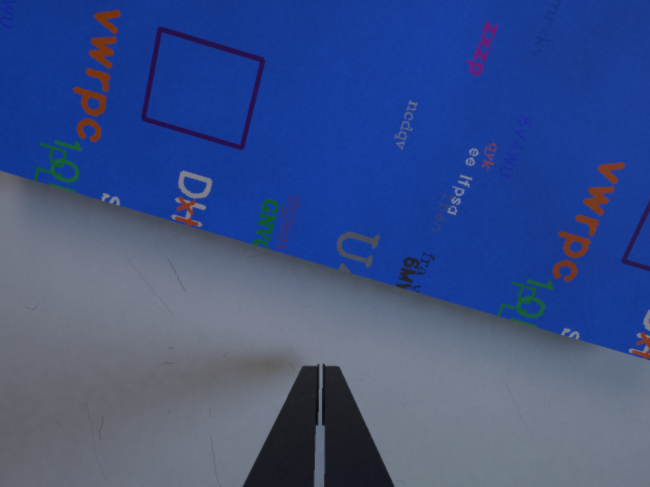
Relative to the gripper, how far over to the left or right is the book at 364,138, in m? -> Right: 0.010 m.
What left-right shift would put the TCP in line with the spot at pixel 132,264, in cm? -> Left: 5.3 cm.
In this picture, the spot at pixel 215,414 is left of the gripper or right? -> Left.
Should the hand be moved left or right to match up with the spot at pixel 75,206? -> Left.
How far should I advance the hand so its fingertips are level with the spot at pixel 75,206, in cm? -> 1.2 cm.
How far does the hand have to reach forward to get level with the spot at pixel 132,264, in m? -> 0.011 m.
